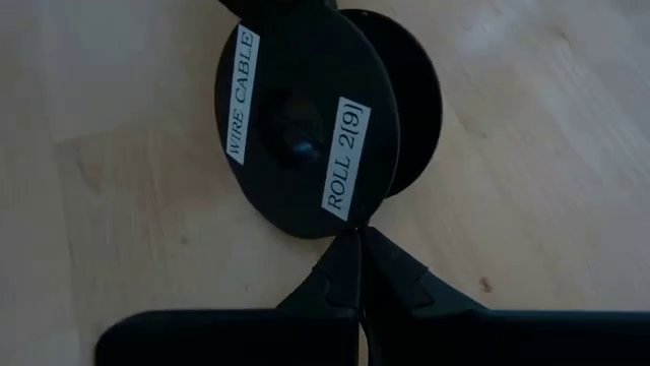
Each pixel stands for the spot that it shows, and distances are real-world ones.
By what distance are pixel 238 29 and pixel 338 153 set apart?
0.181ft

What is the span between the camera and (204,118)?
0.480 ft

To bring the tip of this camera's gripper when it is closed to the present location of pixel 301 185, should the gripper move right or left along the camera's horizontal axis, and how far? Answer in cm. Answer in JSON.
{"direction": "left", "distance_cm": 2.0}

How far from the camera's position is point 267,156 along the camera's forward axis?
0.120m

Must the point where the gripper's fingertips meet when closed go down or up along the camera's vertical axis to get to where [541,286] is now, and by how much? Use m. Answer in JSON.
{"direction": "down", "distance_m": 0.022}

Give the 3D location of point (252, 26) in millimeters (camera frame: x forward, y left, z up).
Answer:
(110, 25, 53)

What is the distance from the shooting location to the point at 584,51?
0.177m

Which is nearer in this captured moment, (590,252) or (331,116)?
(331,116)

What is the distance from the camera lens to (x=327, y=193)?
11.2 centimetres

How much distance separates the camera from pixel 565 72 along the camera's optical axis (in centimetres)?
17.1

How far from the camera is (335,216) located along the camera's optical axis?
113 mm

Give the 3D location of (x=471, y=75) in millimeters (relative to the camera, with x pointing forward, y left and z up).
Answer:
(165, -72, 55)

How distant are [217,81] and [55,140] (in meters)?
0.078

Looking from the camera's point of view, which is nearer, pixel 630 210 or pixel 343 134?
pixel 343 134

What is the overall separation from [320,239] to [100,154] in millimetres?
99

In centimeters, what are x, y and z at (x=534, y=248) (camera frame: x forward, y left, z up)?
(13.6, -8.6, -2.7)

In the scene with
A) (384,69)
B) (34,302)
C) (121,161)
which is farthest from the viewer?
(121,161)

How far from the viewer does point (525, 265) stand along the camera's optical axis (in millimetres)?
133

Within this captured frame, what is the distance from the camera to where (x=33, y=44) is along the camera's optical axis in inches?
6.05

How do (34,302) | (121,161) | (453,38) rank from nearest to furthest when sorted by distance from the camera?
(34,302)
(121,161)
(453,38)

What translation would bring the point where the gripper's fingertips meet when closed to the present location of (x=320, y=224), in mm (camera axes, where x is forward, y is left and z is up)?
(8, 13, 4)

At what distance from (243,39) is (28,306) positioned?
0.395 ft

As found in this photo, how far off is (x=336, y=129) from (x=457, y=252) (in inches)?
2.85

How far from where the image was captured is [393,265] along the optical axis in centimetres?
7.5

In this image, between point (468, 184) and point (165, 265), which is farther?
point (468, 184)

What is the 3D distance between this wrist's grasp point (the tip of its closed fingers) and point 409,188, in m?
0.044
